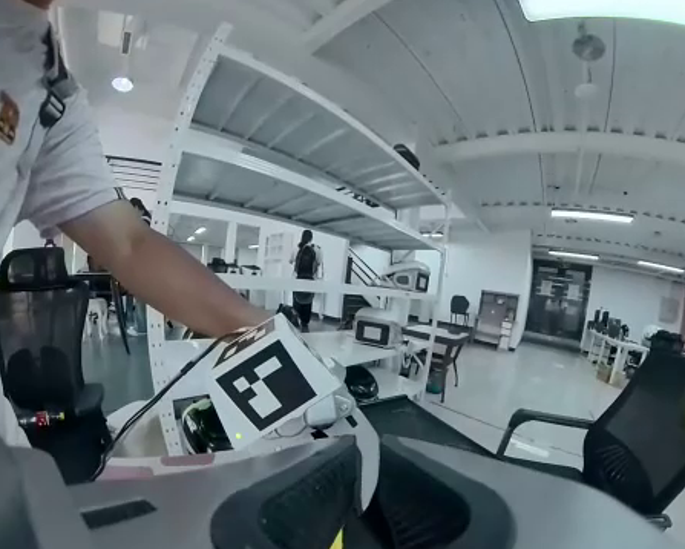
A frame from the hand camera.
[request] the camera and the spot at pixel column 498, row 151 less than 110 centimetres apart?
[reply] Nope.
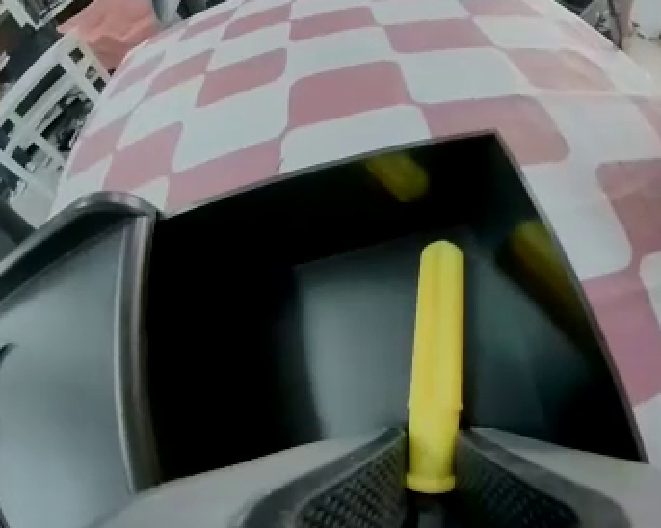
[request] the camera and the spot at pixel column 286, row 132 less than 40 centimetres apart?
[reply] Yep.
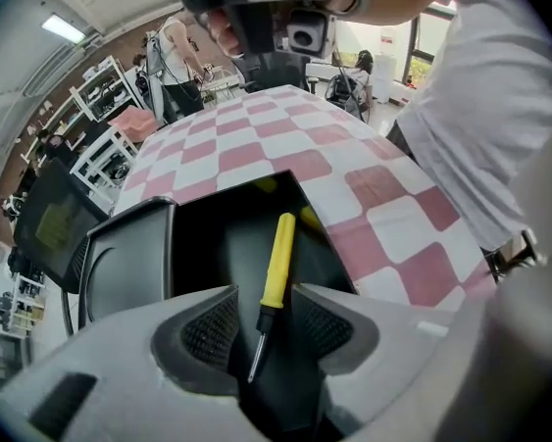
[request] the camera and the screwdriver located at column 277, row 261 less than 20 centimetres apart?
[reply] Yep.
